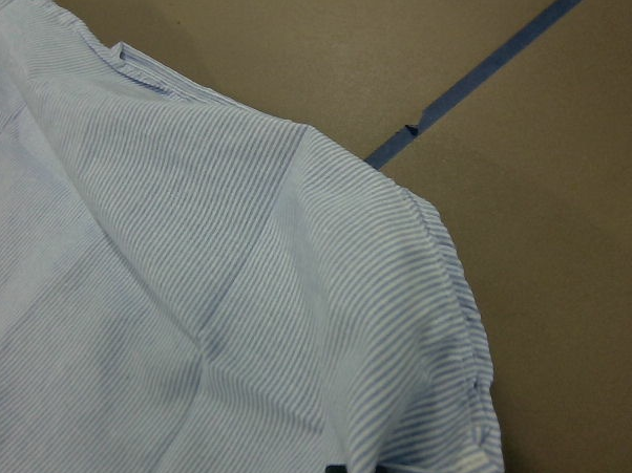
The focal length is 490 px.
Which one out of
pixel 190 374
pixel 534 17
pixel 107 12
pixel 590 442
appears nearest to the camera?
pixel 590 442

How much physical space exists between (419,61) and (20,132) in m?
0.258

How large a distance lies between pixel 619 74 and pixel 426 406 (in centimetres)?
19.1

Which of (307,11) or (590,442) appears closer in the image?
(590,442)

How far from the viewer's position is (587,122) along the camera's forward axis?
0.769 ft

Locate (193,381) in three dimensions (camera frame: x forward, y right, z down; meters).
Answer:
(0.227, -0.057, 0.068)

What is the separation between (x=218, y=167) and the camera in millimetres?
228

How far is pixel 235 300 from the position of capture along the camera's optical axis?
0.223 meters

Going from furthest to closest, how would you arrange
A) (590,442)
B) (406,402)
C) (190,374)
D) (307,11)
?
(307,11) > (190,374) > (590,442) > (406,402)

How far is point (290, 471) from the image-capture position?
0.202 m

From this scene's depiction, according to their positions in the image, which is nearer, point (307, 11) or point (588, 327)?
point (588, 327)

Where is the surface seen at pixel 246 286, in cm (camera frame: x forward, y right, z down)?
(22.3, -3.2, 2.3)

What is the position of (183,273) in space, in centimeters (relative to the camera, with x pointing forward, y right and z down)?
(22.9, -6.3, 1.7)

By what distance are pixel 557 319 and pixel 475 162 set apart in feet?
0.275

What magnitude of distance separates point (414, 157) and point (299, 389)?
130 mm

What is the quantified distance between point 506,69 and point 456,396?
0.174m

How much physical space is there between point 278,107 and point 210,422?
0.584 ft

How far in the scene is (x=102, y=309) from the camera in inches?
9.95

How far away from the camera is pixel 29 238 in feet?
0.947

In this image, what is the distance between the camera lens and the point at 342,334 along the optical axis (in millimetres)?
168

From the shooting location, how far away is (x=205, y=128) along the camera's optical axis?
228 millimetres

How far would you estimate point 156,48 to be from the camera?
339mm

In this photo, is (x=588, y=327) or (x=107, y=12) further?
(x=107, y=12)
